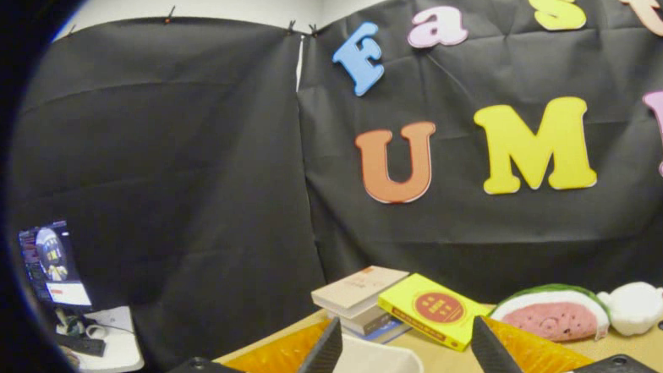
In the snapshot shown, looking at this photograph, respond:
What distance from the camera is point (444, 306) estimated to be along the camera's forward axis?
1.890 ft

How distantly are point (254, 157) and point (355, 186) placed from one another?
1.505ft

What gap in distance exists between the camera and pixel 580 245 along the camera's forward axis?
51.2 centimetres

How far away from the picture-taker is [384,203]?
1.016 metres

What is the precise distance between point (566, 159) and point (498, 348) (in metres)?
0.768

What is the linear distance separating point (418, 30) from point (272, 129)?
2.569ft

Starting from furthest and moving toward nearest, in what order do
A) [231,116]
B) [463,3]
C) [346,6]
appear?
[346,6]
[231,116]
[463,3]

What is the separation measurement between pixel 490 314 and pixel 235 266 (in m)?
0.940

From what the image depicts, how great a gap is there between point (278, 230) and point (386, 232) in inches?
18.31

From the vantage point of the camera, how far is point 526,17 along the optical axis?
22.37 inches

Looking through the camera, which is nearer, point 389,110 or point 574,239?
point 574,239

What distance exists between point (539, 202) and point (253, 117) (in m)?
1.167

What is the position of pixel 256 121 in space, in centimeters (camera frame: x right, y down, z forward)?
(-35.1, -32.7, 116.4)

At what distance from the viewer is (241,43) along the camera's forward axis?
1.131 metres

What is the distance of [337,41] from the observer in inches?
47.55

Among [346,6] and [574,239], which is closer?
[574,239]

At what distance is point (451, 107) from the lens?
2.675 ft

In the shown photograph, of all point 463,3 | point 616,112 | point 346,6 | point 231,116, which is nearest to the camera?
point 616,112

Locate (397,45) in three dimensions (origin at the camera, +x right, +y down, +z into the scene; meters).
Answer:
(0.221, -0.671, 0.960)

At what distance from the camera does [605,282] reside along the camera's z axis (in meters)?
0.438

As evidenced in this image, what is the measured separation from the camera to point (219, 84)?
1.076 metres

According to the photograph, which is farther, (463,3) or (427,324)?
(463,3)

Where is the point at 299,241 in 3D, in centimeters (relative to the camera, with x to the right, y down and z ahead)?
(-15.0, 27.3, 119.1)
